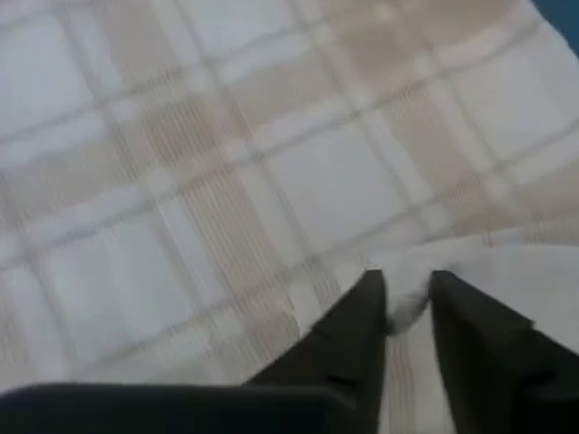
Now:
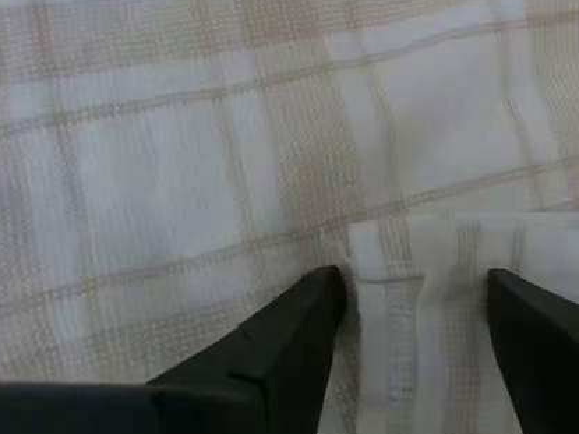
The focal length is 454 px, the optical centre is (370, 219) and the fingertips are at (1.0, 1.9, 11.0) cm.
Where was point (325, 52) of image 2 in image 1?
[225, 156]
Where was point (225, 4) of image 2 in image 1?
[139, 137]
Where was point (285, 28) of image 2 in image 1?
[189, 145]
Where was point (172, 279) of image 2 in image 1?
[140, 357]
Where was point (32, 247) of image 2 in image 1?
[28, 358]
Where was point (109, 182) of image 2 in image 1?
[77, 292]
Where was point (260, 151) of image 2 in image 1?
[191, 242]
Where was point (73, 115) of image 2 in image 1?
[40, 248]
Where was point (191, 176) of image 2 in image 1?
[141, 273]
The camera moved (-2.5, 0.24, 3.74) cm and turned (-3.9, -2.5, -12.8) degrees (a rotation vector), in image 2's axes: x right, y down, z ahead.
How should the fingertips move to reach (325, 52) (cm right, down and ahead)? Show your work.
Match in image 1: (225, 156)
Lens distortion: small
Without the rotation = (225, 156) rotated by (3.9, 2.5, 12.8) degrees = (265, 97)
Disparity in x = 265 - 325 = -60 px
Pixels from centre = 265 - 370 = -105 px
Depth = (focal length * move right - pixels from centre * move ahead) / disparity = (454 * (-2.5) - (-105) * 3.74) / (-60) = (-1135 - (-392.7)) / (-60) = -742.3 / (-60) = 12.4 cm
Right of the camera = (x - centre x) * depth / focal length = (325 - 370) * 12.4 / 454 = -1.2 cm
Down from the camera = (y - centre y) * depth / focal length = (52 - 219) * 12.4 / 454 = -4.6 cm
From the fingertips = (right, down, depth) - fingertips = (-1.2, -4.6, 12.4) - (1.0, 1.9, 11.0) = (-2.2, -6.5, 1.4) cm
Would the fingertips close on that exact spot? no
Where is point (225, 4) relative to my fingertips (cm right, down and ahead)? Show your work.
Match in image 1: (139, 137)
Lens distortion: small
Without the rotation = (139, 137) rotated by (3.9, 2.5, 12.8) degrees = (186, 60)
Disparity in y = 60 - 4 = 56 px
Pixels from centre = 60 - 219 = -159 px
Depth = (focal length * move down - pixels from centre * move ahead) / disparity = (454 * 0.24 - (-159) * 3.74) / 56 = (108.96 - (-594.66)) / 56 = 703.62 / 56 = 12.6 cm
Right of the camera = (x - centre x) * depth / focal length = (225 - 370) * 12.6 / 454 = -4.0 cm
Down from the camera = (y - centre y) * depth / focal length = (4 - 219) * 12.6 / 454 = -6.0 cm
From the fingertips = (right, down, depth) - fingertips = (-4.0, -6.0, 12.6) - (1.0, 1.9, 11.0) = (-5.0, -7.9, 1.6) cm
Would the fingertips close on that exact spot? no
